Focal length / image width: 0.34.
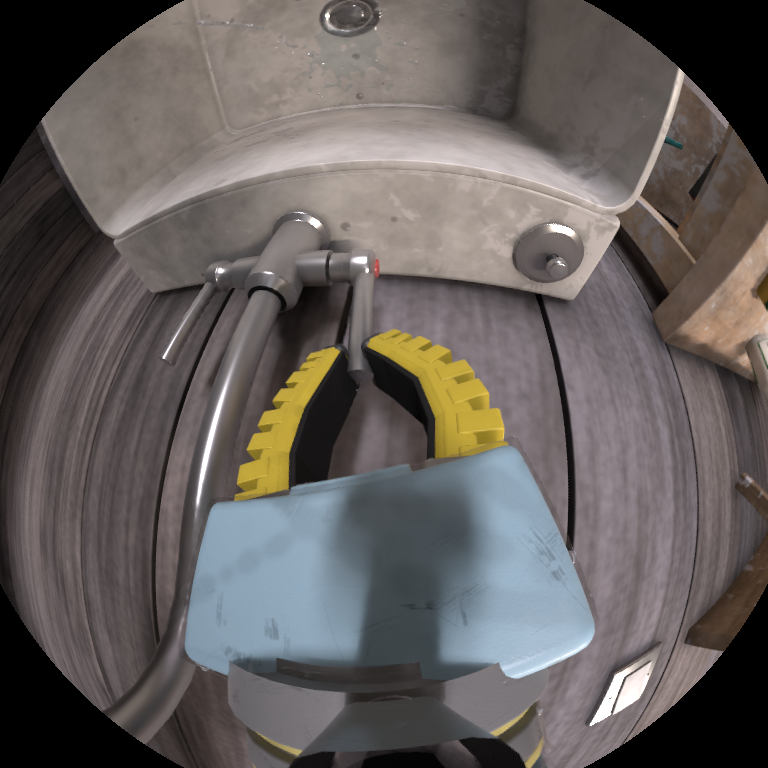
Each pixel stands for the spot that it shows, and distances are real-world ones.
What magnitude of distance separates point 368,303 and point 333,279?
0.041m

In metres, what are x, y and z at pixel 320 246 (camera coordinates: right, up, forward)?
(-0.054, 0.117, 0.196)

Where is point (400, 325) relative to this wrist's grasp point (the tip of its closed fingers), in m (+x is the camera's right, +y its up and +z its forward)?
(0.026, 0.040, 0.080)

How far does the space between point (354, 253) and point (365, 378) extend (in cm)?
8.7

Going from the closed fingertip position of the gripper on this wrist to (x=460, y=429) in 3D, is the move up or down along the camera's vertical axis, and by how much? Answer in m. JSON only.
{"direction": "down", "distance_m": 0.023}

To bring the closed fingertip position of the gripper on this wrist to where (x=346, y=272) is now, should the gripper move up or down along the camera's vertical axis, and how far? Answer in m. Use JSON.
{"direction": "up", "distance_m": 0.064}

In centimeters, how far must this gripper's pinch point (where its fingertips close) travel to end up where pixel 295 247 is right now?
10.5

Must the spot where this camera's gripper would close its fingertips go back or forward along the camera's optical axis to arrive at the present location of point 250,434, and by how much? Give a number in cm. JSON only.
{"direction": "forward", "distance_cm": 4.4}

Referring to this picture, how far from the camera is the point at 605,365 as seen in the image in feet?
0.644

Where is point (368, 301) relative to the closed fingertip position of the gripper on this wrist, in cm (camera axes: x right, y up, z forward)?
(0.3, 3.9, 1.1)

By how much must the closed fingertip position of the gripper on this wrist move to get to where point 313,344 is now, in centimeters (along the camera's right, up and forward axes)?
(-4.8, 2.3, 7.6)

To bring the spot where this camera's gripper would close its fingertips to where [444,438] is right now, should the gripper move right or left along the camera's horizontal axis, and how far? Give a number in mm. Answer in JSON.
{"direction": "right", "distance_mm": 29}

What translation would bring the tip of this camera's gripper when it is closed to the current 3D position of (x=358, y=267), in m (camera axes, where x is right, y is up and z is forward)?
(-0.004, 0.066, 0.019)

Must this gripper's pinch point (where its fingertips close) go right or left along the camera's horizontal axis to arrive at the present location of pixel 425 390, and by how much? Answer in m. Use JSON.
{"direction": "right", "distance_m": 0.026}

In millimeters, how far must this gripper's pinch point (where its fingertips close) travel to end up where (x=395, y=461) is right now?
74

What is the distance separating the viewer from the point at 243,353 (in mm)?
133

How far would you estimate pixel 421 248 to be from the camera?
203 millimetres

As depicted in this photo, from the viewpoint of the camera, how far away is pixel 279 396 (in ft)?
0.349

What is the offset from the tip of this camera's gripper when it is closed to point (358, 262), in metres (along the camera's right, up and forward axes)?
(-0.004, 0.069, 0.018)
